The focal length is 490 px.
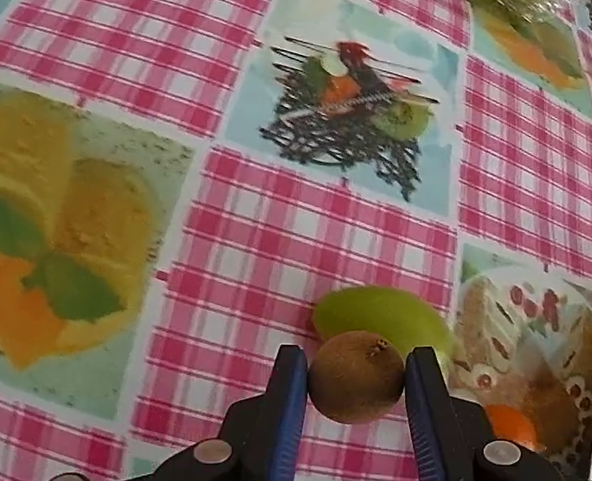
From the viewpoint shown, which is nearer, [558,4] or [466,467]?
[466,467]

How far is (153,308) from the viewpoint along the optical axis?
17.6cm

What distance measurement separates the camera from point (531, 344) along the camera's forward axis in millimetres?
224

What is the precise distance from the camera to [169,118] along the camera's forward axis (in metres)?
0.202

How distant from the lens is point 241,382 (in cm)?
17.8

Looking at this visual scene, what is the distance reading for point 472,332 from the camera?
0.706 ft

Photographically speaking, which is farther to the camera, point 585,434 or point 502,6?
point 502,6

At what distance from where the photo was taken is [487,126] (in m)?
0.261

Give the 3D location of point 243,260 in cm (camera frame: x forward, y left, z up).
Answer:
(19.3, 2.1, -0.8)

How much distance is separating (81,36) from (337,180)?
0.140 meters

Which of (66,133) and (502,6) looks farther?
(502,6)

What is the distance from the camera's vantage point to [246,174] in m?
0.205

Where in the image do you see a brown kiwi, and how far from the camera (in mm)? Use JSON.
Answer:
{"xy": [354, 376], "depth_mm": 116}

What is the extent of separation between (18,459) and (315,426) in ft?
0.375

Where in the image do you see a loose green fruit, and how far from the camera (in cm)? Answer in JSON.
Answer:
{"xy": [381, 314], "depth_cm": 16.9}

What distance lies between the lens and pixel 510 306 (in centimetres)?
22.6

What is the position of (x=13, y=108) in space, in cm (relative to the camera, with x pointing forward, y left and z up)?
(18.0, 12.3, 5.5)

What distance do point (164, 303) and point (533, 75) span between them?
27.4cm

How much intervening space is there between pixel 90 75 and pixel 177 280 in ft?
0.328
